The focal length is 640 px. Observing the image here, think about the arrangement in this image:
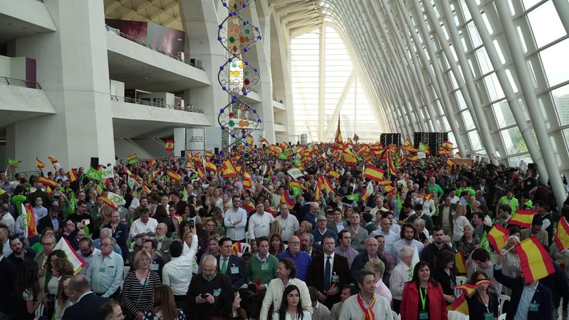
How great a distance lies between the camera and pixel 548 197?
50.7 ft

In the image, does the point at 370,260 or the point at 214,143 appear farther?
the point at 214,143

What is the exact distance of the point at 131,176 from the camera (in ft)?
63.3

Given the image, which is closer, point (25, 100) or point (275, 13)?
point (25, 100)

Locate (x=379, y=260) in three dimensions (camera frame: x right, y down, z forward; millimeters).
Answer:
(1055, 1116, 7113)

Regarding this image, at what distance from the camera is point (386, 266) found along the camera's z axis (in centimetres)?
860

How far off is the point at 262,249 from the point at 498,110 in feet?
62.3

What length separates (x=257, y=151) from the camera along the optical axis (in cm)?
4303

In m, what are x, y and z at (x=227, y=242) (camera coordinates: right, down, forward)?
(-0.71, 1.03, 8.03)

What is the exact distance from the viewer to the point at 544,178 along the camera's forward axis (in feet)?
62.1

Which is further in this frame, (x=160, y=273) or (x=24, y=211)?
(x=24, y=211)

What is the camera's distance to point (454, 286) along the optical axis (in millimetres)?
7285

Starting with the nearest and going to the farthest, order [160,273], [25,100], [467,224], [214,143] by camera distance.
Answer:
[160,273]
[467,224]
[25,100]
[214,143]

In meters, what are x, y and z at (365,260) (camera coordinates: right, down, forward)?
(1.01, 1.25, 8.05)

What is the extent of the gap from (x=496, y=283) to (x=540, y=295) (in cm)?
69

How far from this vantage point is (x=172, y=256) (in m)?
7.77

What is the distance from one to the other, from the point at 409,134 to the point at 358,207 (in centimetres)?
3891

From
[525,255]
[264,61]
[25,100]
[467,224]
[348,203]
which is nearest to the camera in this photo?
[525,255]

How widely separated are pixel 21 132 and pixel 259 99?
37.2 meters

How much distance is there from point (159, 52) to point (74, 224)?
2917cm

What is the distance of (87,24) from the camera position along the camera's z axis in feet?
85.4

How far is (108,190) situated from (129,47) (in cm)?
1881

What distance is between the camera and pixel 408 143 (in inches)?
1484
